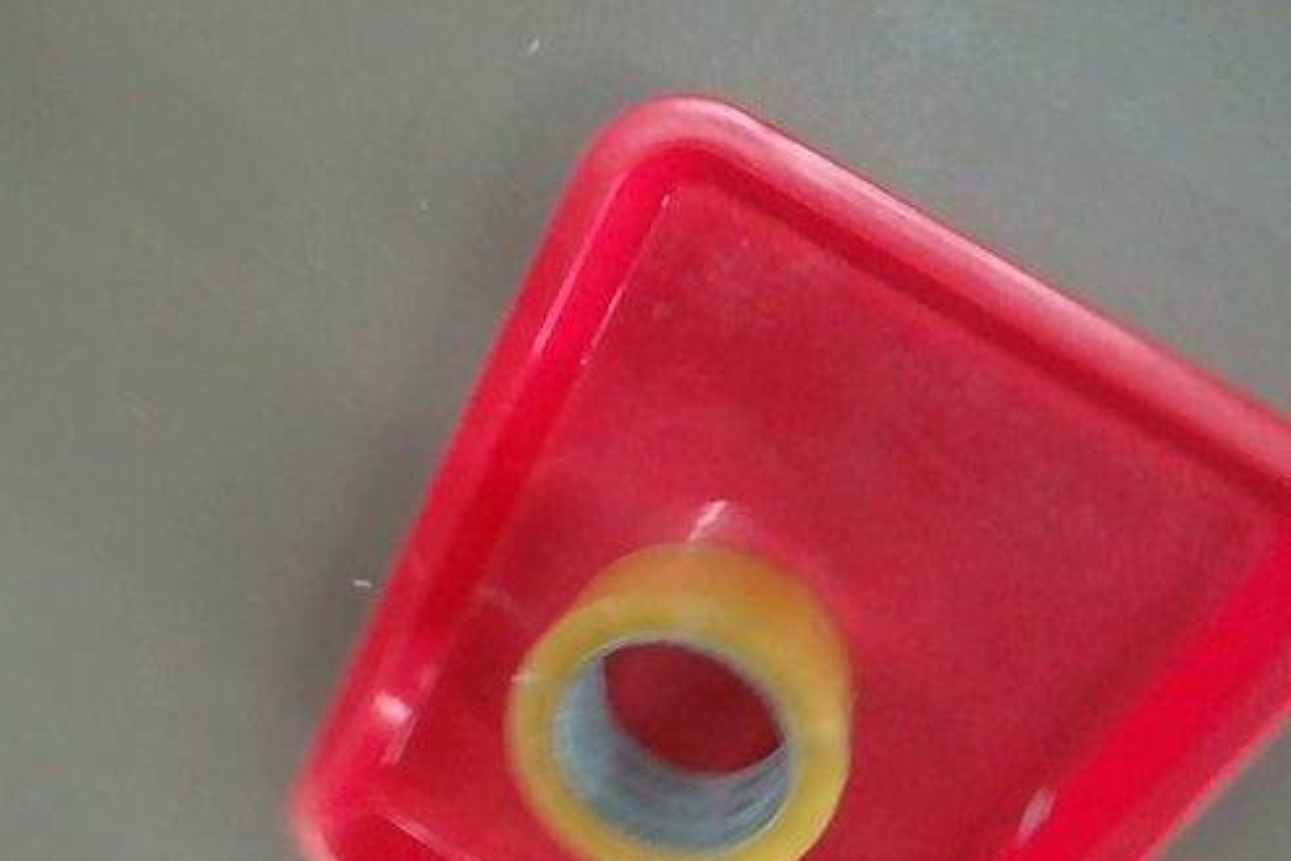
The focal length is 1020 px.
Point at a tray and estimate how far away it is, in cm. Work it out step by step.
Location: (1040, 513)
Edge pixels: (444, 458), (1151, 856)
Size in pixels = √((1151 − 444)² + (856 − 458)²) = 811 px
Actual size ≈ 26.3 cm
Depth = focal length × actual size ÷ size in pixels = 1020 × 26.3 ÷ 811 = 33.1 cm
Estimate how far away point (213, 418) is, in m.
0.39
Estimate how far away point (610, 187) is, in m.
0.30
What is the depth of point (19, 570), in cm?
44.3
